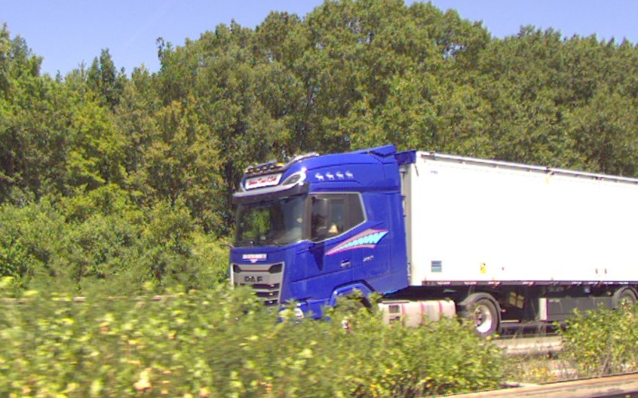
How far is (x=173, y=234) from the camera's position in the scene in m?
28.0

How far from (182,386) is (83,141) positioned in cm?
4727

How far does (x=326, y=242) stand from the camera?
617 inches

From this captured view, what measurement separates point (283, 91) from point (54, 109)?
96.5 ft

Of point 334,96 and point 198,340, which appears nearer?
point 198,340

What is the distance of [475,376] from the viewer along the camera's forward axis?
16.3 feet

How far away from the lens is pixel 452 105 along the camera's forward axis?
4755 centimetres

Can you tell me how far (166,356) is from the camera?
2.88 metres

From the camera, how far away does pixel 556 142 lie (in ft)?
184

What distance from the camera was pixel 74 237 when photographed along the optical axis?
84.4ft

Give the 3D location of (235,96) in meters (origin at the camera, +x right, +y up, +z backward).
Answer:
(-5.85, 6.80, -51.81)

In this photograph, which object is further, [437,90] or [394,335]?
[437,90]

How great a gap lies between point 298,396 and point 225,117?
1888 inches

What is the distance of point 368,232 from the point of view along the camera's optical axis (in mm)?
15537

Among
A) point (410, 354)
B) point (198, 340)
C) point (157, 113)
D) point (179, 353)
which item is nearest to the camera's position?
point (179, 353)

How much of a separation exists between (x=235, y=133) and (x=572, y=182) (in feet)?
108

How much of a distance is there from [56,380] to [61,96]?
131 feet

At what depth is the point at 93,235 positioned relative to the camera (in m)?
25.4

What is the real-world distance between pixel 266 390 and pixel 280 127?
2270 inches

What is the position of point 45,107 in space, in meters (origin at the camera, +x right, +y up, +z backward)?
(-15.04, 4.95, -39.36)

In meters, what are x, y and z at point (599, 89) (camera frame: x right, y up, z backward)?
(20.48, 7.74, -61.23)

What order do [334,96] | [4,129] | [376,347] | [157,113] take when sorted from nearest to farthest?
[376,347] < [4,129] < [157,113] < [334,96]

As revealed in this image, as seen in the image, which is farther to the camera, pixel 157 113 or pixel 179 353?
pixel 157 113
